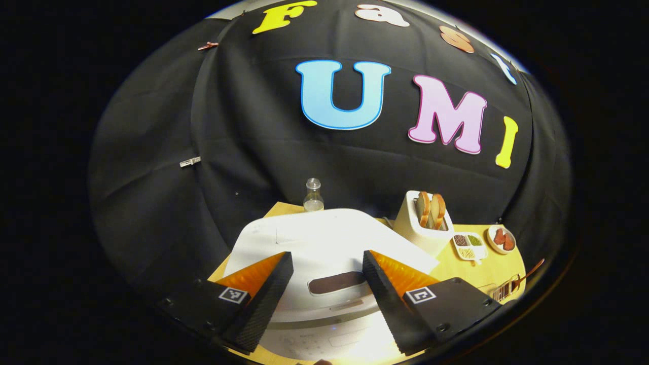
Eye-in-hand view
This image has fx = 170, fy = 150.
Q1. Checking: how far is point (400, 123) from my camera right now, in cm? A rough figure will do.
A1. Approximately 47 cm

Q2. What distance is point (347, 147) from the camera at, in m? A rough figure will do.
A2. Approximately 0.53 m

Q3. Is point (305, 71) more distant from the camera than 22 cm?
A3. Yes

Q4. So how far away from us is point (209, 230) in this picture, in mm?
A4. Approximately 652 mm

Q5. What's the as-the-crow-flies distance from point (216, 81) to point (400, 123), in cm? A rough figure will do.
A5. Approximately 76 cm

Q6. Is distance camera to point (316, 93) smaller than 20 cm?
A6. No

